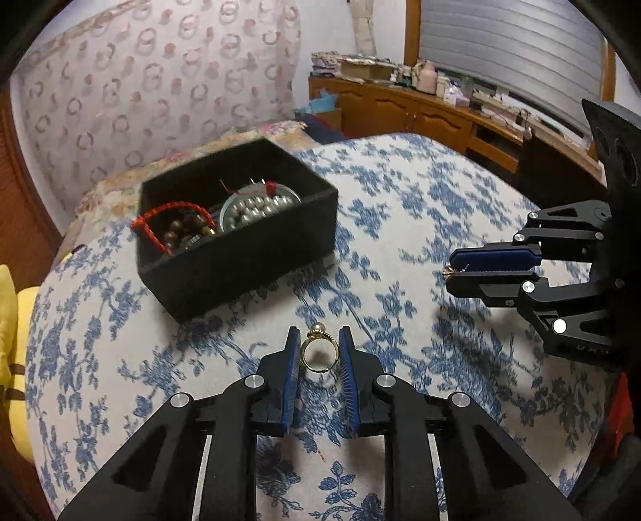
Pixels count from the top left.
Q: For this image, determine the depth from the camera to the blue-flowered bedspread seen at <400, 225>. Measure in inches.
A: Somewhere near 8.4 inches.
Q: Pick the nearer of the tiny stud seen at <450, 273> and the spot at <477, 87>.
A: Looks like the tiny stud seen at <450, 273>.
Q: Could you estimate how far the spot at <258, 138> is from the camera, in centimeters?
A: 20.8 centimeters, roughly.
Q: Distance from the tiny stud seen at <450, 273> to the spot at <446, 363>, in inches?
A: About 2.2 inches.
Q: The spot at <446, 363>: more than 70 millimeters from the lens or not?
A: Yes.
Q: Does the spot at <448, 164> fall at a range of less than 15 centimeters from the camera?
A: No.
